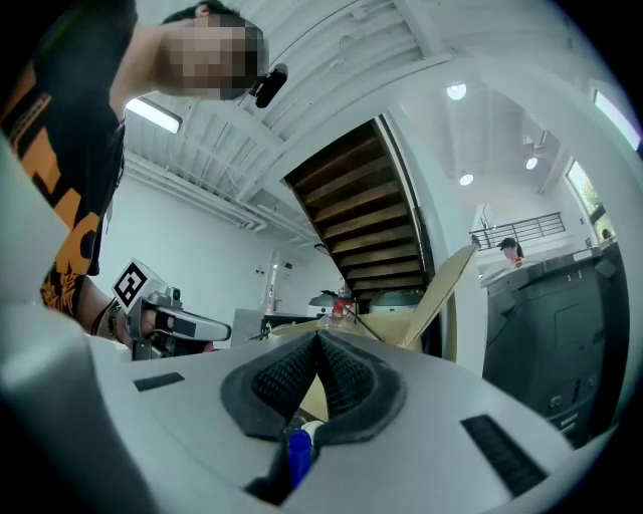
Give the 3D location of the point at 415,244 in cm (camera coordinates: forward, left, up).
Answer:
(164.3, -112.5, 12.0)

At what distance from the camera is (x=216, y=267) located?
2.208 meters

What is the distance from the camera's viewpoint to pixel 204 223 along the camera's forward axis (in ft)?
7.103

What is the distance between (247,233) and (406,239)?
270.5 cm

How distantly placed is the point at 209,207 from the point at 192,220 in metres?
0.356

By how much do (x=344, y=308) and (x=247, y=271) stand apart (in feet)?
7.383

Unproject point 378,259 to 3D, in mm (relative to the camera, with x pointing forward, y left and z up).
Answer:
(2057, -801, -71)

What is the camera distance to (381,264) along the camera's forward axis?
222.6 centimetres

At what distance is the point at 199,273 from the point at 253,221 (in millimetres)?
1240

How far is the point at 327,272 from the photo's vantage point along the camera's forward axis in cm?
423.5

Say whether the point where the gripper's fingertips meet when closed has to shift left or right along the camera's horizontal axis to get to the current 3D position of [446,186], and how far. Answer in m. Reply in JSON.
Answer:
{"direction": "right", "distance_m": 0.543}

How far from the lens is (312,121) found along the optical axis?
1.080 m

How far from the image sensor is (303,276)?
11.795 feet

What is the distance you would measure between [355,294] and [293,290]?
4.480 feet

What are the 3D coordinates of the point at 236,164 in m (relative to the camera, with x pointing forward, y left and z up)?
(1.735, 1.157, 1.236)

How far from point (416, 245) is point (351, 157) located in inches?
49.39

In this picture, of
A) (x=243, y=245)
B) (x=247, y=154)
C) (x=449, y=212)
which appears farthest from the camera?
(x=243, y=245)

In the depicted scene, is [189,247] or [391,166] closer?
[391,166]

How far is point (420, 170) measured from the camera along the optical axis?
24.28 inches

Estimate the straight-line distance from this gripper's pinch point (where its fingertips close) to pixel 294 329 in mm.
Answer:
747

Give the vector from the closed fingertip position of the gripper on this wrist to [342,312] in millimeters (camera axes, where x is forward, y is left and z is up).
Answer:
(791, -135, -308)

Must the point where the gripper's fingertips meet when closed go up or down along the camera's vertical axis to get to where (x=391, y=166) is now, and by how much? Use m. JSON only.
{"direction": "up", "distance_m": 0.930}

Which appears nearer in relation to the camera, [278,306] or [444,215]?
[444,215]

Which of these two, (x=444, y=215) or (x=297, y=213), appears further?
(x=297, y=213)

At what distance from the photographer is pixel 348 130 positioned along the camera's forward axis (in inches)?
44.26

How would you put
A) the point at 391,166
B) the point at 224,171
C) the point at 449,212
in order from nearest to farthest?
the point at 449,212
the point at 391,166
the point at 224,171

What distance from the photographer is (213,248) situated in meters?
2.221
